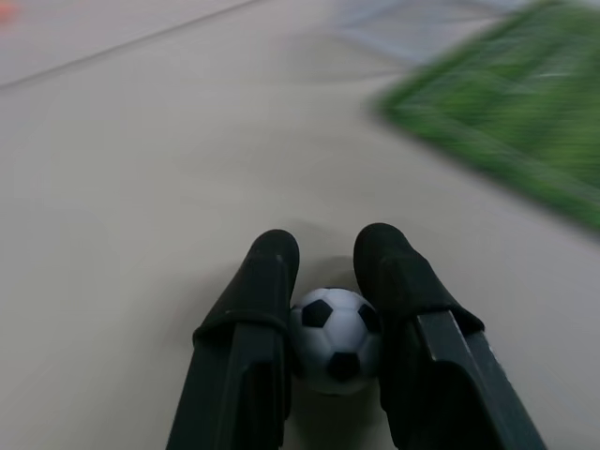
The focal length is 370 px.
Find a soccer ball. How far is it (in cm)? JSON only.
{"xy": [333, 337], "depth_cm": 7.1}
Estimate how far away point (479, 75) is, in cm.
17.7
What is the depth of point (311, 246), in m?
0.11
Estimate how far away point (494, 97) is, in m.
0.16
